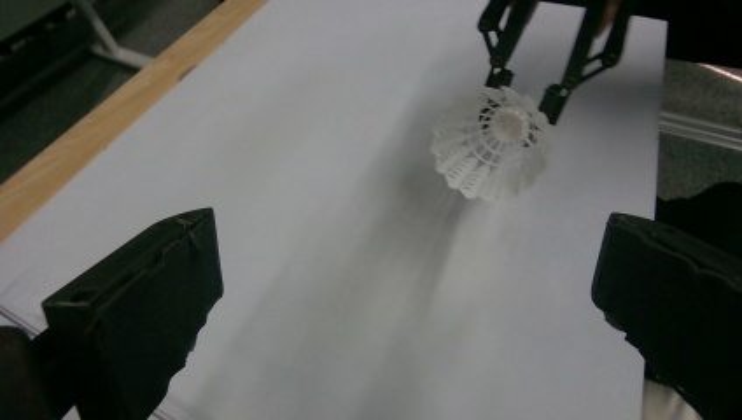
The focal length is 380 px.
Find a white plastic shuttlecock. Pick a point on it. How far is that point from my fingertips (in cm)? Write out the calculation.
Where the fingertips would meet: at (403, 235), depth: about 11.4 cm
White plastic shuttlecock: at (490, 142), depth: about 24.0 cm
Ahead = object depth - fingertip depth = 24.0 - 11.4 = 12.6 cm
Right of the fingertips: about 6.6 cm
Down from the fingertips: about -5.0 cm
Distance = sqrt(ahead^2 + right^2 + down^2) = sqrt(12.6^2 + 6.6^2 + (-5.0)^2) = 15.1 cm
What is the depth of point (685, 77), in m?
1.292
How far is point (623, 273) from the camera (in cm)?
8.0
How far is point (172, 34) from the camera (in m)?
1.704
